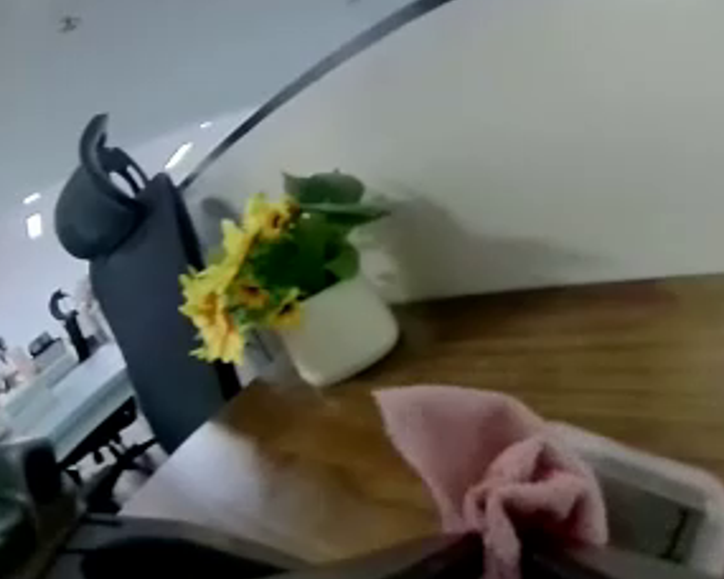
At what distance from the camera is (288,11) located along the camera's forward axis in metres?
4.031

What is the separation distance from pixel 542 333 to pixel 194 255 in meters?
0.463

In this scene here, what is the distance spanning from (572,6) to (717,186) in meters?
0.167

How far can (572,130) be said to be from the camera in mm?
253

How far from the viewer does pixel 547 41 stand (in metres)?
0.238

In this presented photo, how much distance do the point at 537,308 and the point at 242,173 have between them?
0.442 m

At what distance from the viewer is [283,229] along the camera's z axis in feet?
1.152

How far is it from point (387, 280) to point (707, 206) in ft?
1.114

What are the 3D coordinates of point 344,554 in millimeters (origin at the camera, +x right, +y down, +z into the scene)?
(-17, 133, 175)

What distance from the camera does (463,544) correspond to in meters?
0.087

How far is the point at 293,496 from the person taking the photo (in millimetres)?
240

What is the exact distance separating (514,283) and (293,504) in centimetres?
26.4

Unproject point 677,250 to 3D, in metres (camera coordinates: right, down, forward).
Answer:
(0.234, -0.039, 0.227)

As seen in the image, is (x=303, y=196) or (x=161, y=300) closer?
(x=303, y=196)

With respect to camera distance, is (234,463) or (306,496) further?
(234,463)

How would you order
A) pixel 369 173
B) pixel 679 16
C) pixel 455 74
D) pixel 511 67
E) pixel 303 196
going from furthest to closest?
pixel 369 173
pixel 303 196
pixel 455 74
pixel 511 67
pixel 679 16

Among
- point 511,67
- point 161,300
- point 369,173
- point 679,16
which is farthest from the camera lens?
point 161,300

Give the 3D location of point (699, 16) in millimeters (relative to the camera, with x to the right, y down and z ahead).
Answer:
(194, -191, 159)

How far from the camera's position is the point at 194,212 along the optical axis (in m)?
0.704

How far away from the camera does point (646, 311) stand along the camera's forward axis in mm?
218

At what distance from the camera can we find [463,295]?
392 mm

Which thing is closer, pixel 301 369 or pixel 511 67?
pixel 511 67

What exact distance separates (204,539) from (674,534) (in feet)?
0.573
